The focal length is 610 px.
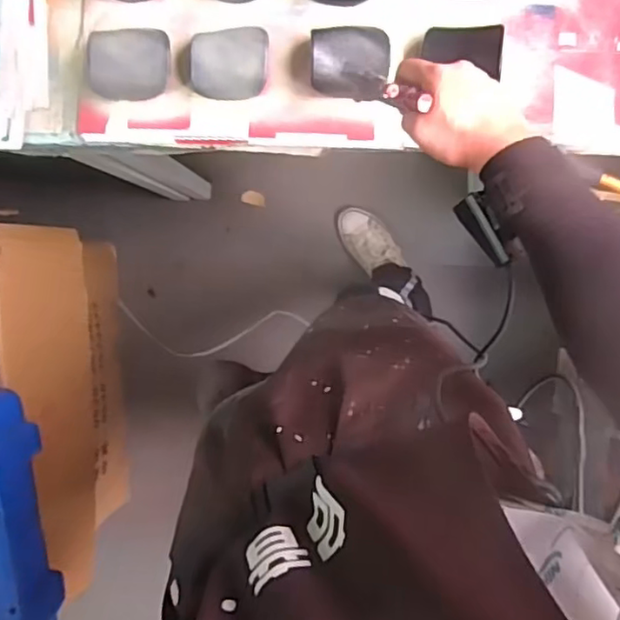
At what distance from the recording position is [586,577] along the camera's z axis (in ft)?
0.895

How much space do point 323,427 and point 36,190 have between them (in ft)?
4.394

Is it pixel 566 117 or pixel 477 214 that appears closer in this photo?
pixel 477 214

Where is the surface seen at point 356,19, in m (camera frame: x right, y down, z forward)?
(0.057, -0.359, 0.722)

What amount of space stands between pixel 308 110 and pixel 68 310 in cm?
60.9

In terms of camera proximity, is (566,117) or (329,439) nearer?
(329,439)

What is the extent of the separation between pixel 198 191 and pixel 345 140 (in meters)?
0.842

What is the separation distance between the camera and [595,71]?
719 mm

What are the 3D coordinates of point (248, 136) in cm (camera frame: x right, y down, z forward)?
(-7.6, -21.6, 74.4)

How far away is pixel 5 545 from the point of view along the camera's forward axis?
80.5 centimetres

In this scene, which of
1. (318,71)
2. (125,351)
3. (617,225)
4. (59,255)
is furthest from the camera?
(125,351)

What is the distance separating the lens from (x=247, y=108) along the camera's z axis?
2.428ft

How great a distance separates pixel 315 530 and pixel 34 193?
4.729 feet

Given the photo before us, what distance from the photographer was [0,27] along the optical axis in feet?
2.467

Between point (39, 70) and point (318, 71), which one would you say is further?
point (39, 70)

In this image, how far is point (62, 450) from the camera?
3.572 feet

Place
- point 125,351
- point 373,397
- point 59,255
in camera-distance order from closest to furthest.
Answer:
point 373,397 < point 59,255 < point 125,351

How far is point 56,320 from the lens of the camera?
3.506ft

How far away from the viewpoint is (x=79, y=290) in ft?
3.669

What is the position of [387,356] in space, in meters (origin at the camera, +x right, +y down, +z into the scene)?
(0.070, 0.041, 0.549)

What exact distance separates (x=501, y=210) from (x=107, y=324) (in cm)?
111.5

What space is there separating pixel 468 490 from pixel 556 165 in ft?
0.866

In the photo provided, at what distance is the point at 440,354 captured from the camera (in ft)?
1.881
